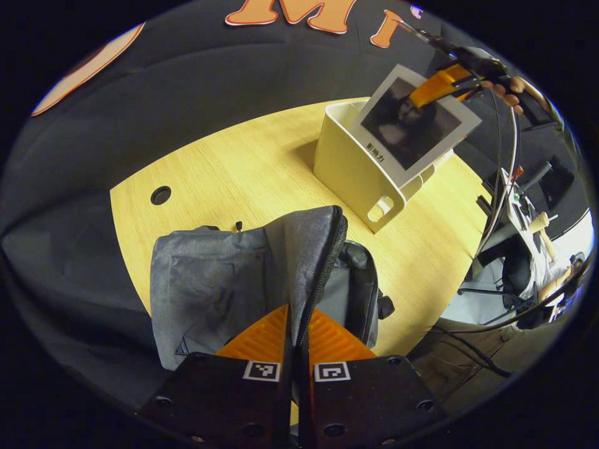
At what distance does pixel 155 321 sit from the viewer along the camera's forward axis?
0.747 feet

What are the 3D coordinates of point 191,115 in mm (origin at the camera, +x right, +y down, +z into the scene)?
(-266, -311, 375)

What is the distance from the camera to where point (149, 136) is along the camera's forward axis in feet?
1.093

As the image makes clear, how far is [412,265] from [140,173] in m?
0.737

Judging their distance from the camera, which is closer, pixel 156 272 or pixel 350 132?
pixel 156 272

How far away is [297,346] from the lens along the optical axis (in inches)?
3.49

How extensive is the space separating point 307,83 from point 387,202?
503mm

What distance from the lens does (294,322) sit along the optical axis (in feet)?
0.357

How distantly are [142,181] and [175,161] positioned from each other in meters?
0.108

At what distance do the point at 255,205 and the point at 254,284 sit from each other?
0.611ft

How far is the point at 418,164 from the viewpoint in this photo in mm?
287

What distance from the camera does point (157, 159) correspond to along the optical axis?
1.374 feet

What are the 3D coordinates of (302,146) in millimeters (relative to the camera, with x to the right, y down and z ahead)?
(11, -244, 510)

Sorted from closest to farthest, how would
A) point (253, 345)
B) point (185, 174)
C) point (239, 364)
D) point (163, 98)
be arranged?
point (239, 364), point (253, 345), point (163, 98), point (185, 174)

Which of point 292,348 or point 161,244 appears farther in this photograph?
point 161,244

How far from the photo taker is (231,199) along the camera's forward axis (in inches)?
15.83

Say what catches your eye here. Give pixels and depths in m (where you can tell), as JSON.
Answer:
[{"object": "wooden table", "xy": [245, 169], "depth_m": 0.445}, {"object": "seated person", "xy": [541, 275]}, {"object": "bookshelf", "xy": [354, 169], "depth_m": 0.352}, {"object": "grey schoolbag", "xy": [220, 286], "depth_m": 0.294}]

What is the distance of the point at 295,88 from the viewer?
19.75 inches
